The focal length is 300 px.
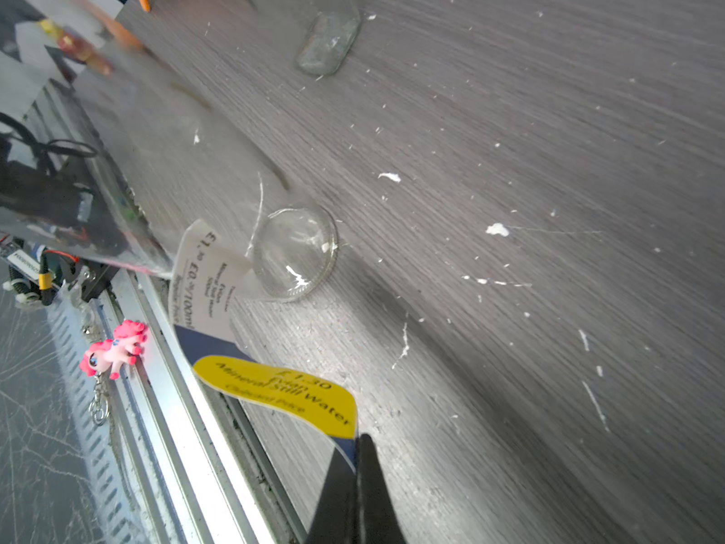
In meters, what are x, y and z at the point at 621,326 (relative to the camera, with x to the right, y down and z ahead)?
(0.116, 0.023, 0.139)

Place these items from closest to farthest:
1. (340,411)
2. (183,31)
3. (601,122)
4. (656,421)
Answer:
(340,411)
(656,421)
(601,122)
(183,31)

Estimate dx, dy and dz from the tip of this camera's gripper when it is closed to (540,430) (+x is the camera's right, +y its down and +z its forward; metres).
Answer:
(0.083, 0.017, 0.046)

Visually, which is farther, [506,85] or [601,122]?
[506,85]

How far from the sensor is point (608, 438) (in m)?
0.132

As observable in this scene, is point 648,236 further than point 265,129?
No

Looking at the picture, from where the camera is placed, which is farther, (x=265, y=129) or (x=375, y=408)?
(x=265, y=129)

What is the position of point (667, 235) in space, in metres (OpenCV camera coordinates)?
(0.138, -0.015, 0.140)

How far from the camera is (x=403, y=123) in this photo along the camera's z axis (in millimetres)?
207

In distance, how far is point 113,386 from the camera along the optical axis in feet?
0.835

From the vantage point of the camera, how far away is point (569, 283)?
150mm

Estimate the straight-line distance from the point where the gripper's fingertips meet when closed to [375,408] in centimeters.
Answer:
7.9

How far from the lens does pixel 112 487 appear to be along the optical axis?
0.230 m

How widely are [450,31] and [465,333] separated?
0.625 feet

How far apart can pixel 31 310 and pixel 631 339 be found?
52.1 centimetres

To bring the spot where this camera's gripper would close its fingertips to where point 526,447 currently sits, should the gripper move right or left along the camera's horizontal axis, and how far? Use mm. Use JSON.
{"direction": "right", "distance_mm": 77}

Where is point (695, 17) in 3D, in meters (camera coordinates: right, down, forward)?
(0.166, -0.118, 0.156)

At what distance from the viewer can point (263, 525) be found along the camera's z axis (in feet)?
0.605

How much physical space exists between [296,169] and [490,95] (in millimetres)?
140

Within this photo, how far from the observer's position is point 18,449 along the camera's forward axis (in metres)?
0.285

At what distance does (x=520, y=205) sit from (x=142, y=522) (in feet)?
1.046

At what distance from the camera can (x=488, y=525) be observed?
0.140 metres

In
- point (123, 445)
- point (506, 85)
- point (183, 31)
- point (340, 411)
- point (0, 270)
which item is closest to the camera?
point (340, 411)

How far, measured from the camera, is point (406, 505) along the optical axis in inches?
6.09

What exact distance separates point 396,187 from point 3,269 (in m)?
0.519

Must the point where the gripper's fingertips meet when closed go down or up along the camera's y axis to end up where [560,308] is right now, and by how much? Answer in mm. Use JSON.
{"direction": "up", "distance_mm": 35}

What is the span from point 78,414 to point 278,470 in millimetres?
213
